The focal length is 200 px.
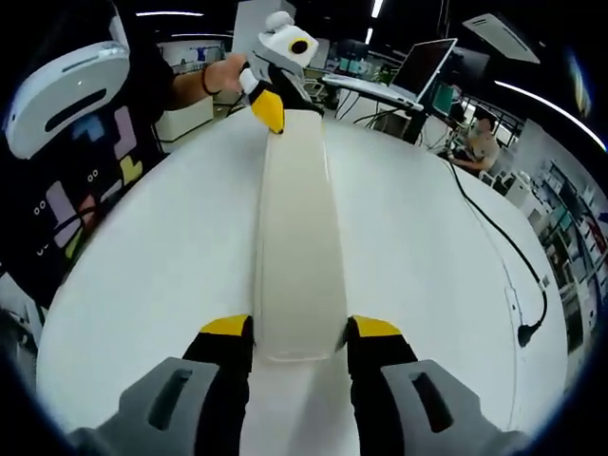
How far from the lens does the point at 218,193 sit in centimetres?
21.4

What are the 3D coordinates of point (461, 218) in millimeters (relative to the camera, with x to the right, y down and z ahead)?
(278, -15, 267)

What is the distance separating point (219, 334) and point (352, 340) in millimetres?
65

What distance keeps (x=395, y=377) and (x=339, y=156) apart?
32.2 centimetres

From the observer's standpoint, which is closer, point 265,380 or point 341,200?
point 265,380

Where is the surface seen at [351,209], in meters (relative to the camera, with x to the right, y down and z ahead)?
(0.058, -0.021, 0.227)

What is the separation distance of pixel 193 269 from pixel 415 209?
28.2 centimetres

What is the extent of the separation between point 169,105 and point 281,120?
335mm

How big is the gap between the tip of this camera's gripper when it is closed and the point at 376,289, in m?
0.064

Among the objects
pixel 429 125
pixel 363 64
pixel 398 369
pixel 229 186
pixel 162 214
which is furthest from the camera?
pixel 363 64

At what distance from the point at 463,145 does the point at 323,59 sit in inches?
149.30

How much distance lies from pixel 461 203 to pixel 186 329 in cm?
46.0

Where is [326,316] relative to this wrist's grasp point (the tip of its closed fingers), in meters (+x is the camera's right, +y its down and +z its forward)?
(0.003, -0.004, -0.021)

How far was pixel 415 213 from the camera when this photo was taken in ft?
0.812

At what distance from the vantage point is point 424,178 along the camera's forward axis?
1.096 ft

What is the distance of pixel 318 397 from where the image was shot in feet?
0.317

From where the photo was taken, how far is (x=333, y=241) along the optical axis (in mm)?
131

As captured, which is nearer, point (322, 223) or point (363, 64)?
point (322, 223)

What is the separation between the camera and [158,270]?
13.8 centimetres

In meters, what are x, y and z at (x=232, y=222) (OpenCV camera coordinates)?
(-0.067, -0.005, 0.187)

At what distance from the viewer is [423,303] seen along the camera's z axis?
0.154m

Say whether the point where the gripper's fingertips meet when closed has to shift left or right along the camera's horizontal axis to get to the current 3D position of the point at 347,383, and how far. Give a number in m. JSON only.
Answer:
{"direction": "right", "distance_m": 0.021}

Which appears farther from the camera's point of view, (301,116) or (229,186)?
(229,186)

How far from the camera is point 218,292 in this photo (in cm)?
13.9

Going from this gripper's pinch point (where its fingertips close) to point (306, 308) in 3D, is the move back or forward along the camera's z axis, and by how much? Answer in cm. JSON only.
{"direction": "back", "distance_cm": 2.0}

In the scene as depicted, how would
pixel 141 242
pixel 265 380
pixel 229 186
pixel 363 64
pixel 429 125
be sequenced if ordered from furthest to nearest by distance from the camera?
pixel 363 64, pixel 429 125, pixel 229 186, pixel 141 242, pixel 265 380

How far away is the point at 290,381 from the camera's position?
0.103 metres
